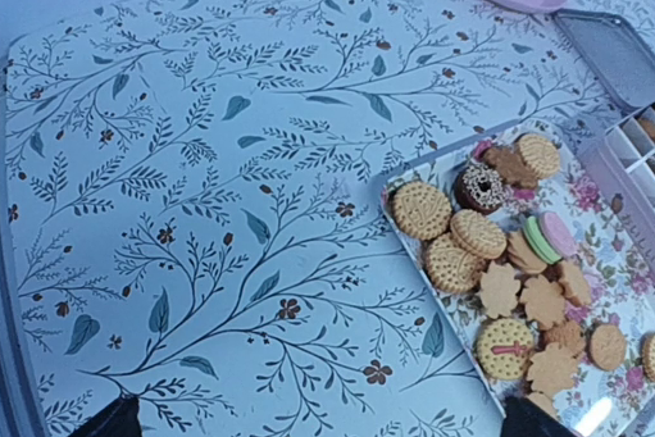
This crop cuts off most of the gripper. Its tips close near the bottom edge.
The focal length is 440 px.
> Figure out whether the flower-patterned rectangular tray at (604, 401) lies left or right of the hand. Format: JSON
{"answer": "right"}
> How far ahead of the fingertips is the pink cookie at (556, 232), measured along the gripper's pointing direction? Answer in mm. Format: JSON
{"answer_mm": 225}
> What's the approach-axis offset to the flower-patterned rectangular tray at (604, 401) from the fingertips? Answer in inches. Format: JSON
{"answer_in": 4.9}
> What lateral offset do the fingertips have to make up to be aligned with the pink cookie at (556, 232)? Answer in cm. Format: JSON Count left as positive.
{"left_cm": -19.5}
